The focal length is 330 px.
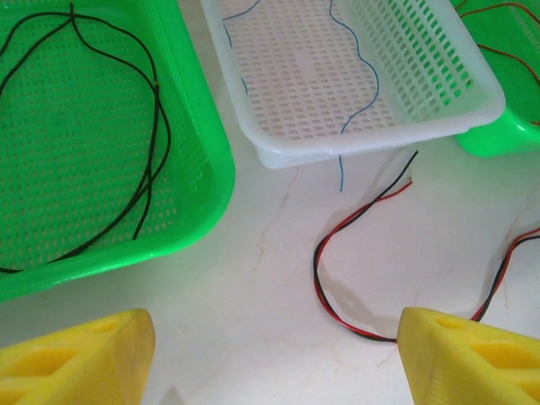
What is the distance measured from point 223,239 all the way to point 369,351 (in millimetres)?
172

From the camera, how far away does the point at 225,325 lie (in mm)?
293

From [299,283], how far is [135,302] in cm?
14.9

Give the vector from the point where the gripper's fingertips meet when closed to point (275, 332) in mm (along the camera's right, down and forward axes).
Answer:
(3, 83, 204)

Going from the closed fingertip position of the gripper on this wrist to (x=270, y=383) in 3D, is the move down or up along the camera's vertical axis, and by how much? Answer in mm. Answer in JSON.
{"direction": "down", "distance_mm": 120}

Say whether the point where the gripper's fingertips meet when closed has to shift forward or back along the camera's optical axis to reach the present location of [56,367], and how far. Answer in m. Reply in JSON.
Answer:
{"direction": "back", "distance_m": 0.020}

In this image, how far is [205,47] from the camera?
1.337ft

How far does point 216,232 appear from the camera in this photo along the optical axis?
0.323 m

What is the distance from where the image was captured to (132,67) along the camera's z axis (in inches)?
14.60

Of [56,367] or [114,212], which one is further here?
[114,212]

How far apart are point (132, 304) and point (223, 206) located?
0.435 ft

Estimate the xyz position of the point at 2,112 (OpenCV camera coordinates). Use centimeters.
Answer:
(-26.5, -8.8, 32.5)

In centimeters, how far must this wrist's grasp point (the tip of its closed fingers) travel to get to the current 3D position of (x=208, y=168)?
18.0

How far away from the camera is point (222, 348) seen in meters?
0.285

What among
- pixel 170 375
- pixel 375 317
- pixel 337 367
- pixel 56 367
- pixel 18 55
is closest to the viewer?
pixel 56 367

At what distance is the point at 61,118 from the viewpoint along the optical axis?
0.334 m

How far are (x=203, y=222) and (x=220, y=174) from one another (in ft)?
0.129

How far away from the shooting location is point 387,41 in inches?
16.49

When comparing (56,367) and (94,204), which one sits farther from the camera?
(94,204)

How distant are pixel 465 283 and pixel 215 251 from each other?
0.264m

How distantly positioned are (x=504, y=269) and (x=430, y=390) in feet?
1.185

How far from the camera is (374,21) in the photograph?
1.423 feet

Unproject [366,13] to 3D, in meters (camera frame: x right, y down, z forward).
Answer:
(0.129, -0.253, 0.443)

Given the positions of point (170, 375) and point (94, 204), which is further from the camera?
point (94, 204)

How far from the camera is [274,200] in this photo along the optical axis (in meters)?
0.347

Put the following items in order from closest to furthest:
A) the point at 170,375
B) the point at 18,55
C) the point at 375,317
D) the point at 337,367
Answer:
the point at 170,375
the point at 337,367
the point at 375,317
the point at 18,55

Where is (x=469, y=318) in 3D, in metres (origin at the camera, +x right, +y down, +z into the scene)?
(0.203, 0.119, 0.335)
